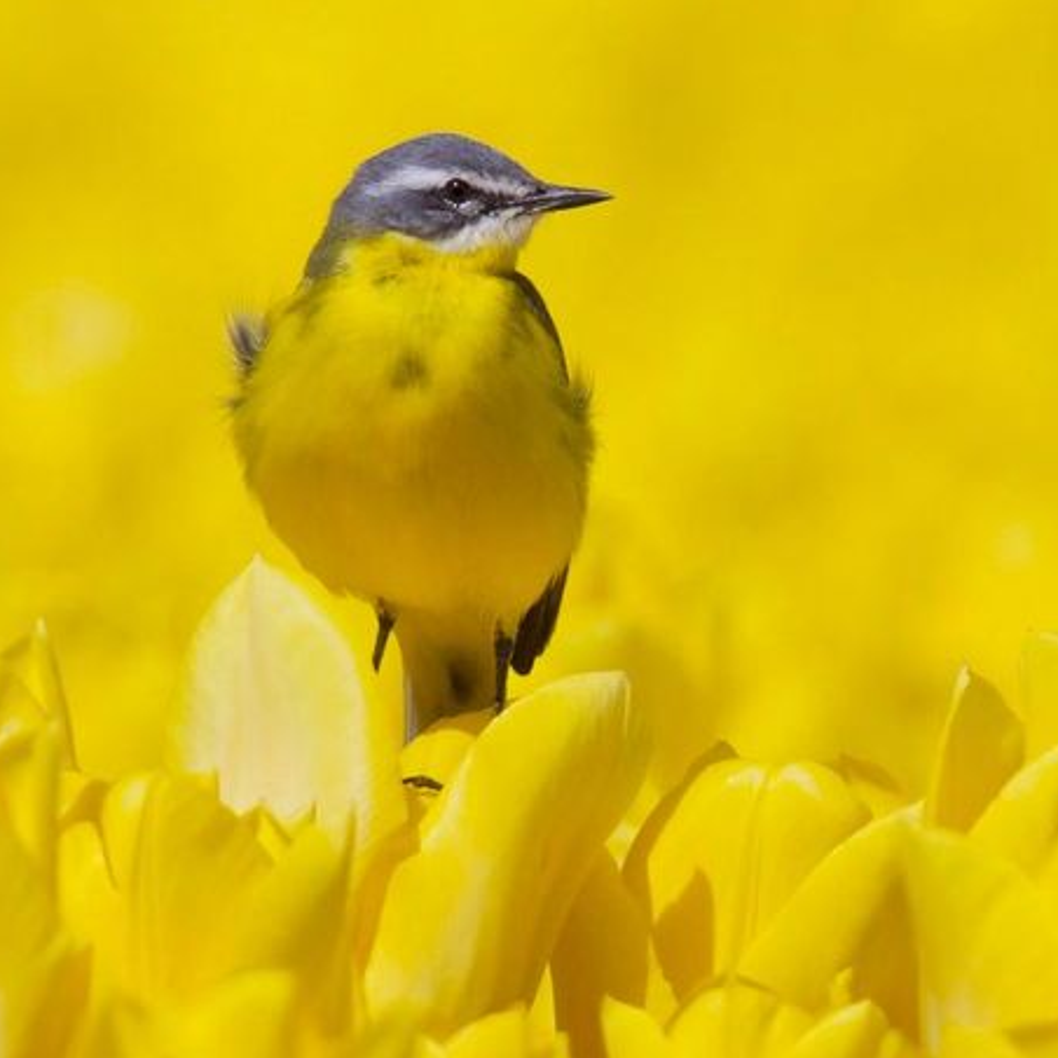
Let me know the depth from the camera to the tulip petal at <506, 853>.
That's 53 cm.
